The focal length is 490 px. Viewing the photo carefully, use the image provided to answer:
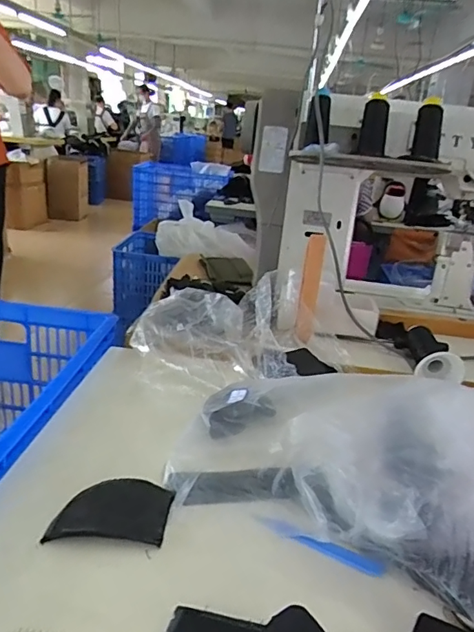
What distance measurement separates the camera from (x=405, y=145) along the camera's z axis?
2.993 feet

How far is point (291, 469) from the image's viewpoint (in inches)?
20.79

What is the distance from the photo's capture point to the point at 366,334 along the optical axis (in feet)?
2.863

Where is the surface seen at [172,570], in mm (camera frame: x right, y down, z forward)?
(-57, 224, 434)

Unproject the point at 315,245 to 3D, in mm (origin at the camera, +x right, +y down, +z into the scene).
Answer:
(131, -118, 820)

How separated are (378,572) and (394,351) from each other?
0.476m

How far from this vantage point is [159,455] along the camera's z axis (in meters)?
0.557

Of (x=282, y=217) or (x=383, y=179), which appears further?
(x=383, y=179)

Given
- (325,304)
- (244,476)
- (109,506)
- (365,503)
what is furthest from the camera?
(325,304)

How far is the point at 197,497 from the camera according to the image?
1.693 ft

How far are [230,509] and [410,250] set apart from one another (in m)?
1.709

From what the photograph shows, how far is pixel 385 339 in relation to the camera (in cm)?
88.6

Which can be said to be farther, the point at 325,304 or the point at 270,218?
the point at 270,218

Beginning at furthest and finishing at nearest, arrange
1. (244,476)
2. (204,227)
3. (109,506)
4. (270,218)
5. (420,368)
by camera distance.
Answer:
(204,227) > (270,218) > (420,368) > (244,476) > (109,506)

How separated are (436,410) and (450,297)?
643mm

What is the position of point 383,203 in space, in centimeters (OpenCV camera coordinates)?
(62.0, -47.8, 208.1)

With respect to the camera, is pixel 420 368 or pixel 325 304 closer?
pixel 420 368

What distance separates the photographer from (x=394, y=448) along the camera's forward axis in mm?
453

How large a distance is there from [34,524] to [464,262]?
90.4cm

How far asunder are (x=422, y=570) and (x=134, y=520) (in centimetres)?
26.3

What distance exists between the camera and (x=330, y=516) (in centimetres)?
46.3

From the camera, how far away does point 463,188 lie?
0.951 metres

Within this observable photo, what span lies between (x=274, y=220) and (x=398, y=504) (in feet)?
2.228
